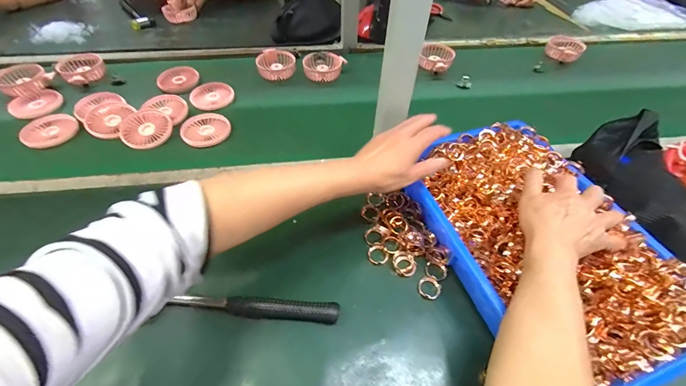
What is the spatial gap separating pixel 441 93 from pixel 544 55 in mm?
346

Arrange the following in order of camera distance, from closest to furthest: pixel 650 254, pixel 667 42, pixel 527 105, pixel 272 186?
pixel 272 186 → pixel 650 254 → pixel 527 105 → pixel 667 42

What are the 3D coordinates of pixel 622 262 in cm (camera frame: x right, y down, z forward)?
(32.5, 8.1, 36.1)

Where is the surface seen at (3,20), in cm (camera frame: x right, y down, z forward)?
(-92.3, -47.0, 84.4)

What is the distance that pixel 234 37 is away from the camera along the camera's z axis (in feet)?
3.069

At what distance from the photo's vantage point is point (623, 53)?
2.741ft

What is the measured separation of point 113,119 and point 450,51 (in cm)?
73.7

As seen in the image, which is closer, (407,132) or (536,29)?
(407,132)

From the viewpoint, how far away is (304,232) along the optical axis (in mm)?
461

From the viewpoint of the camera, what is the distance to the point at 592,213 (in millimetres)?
356

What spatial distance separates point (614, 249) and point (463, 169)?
0.656ft

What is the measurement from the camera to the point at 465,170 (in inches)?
18.08

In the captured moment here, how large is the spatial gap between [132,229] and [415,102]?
57.2cm

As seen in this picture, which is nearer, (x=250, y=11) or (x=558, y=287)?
(x=558, y=287)

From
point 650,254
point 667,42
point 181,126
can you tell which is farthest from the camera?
point 667,42

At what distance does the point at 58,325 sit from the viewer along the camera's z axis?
19.4 centimetres

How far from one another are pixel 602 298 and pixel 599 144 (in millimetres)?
262

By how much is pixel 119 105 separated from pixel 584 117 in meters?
0.990

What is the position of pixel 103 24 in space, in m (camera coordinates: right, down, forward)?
(-0.663, -0.466, 0.859)

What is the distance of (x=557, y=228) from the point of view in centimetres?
33.4

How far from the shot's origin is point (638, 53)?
32.68 inches

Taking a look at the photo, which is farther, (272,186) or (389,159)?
(389,159)

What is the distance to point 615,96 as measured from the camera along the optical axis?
732 mm
